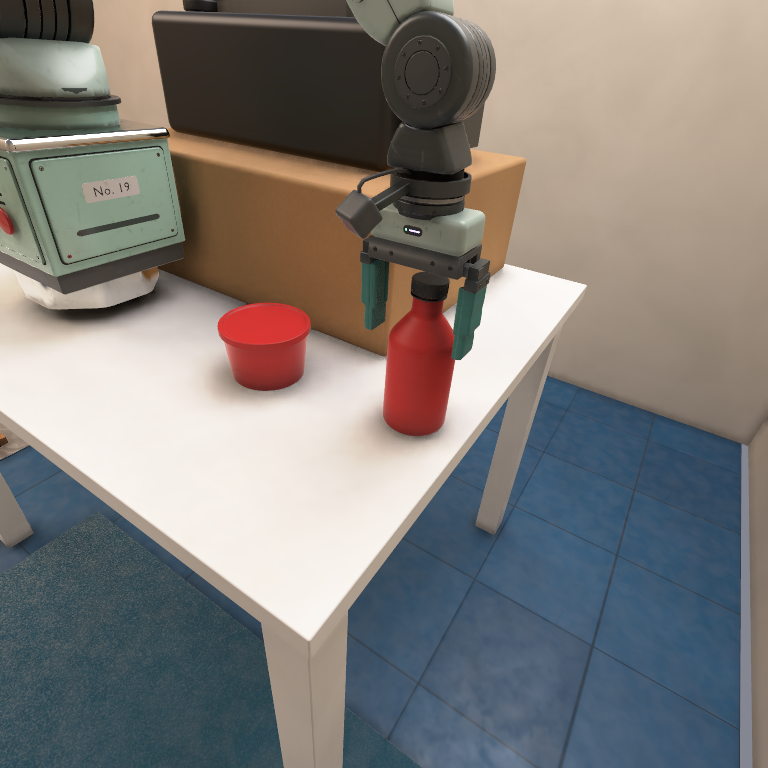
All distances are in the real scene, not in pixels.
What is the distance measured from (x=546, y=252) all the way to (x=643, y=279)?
1.172 ft

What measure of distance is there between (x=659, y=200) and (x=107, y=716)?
2.015 metres

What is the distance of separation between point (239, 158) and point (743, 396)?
6.003ft

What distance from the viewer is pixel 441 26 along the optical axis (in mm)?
320

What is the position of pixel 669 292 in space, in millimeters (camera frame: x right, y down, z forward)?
(1006, -322, 1666)

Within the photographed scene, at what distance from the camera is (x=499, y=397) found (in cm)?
62.6

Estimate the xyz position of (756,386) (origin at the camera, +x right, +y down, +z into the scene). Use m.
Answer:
(1.301, 0.009, 1.651)

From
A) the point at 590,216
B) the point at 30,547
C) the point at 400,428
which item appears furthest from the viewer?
the point at 590,216

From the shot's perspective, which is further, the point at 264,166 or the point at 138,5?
the point at 138,5

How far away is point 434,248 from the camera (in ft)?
1.349

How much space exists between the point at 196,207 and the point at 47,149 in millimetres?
225

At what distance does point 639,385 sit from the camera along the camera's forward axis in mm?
1870

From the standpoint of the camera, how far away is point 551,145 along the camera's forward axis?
5.442ft

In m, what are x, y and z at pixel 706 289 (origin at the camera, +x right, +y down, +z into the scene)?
(1.093, -0.320, 1.601)

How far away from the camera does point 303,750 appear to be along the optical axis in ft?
1.859

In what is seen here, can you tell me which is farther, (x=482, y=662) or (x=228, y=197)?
(x=482, y=662)

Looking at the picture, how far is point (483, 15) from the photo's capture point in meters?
1.594

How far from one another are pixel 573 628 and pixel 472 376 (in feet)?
2.733

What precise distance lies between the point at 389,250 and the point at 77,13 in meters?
0.508

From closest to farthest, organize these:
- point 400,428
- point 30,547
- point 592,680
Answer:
point 400,428 → point 592,680 → point 30,547

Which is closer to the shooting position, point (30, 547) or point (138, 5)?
point (30, 547)

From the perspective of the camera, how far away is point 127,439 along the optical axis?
1.689ft

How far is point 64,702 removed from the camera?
3.042ft
